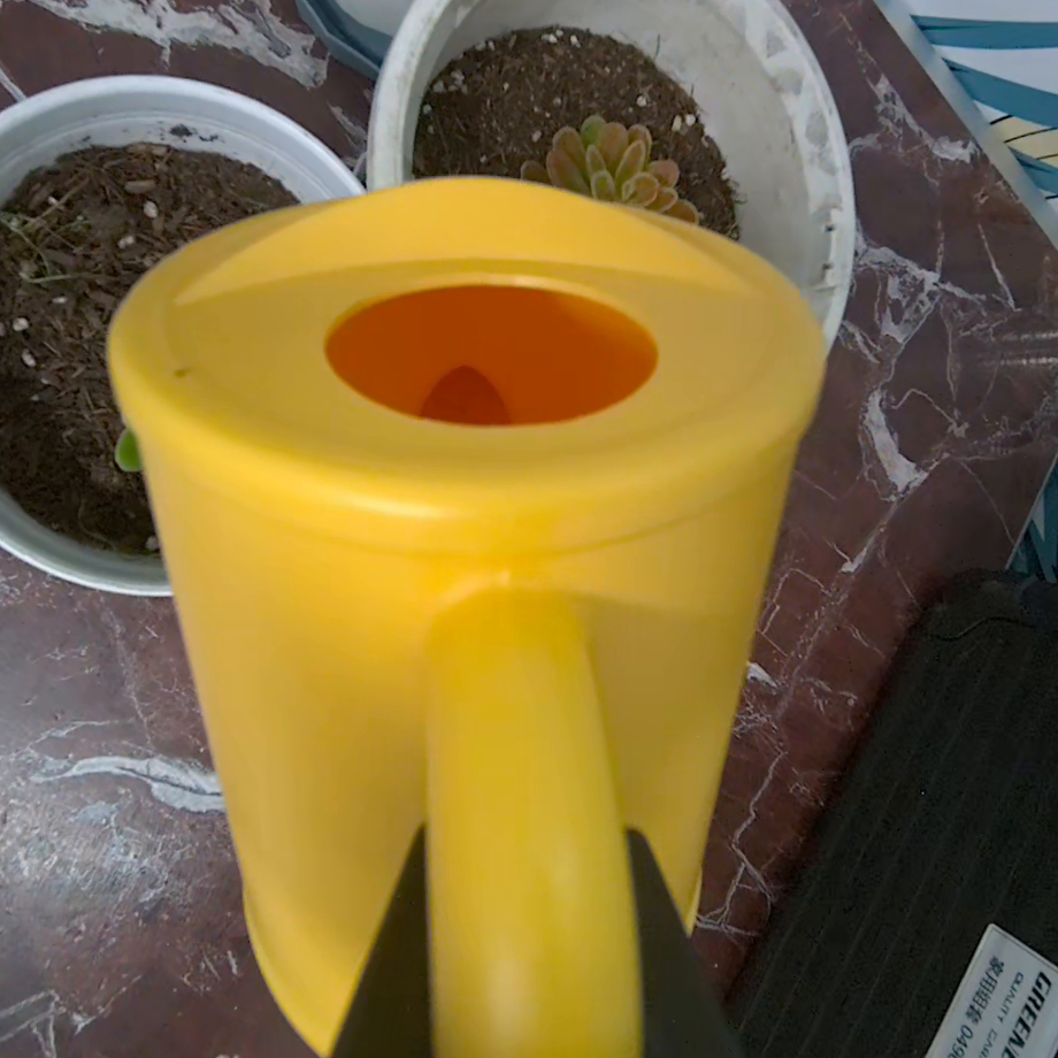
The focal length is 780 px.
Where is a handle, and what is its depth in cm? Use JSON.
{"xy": [533, 917], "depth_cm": 5.6}
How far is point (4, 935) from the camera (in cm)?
29.6
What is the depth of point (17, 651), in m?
0.297
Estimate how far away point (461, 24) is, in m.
0.239
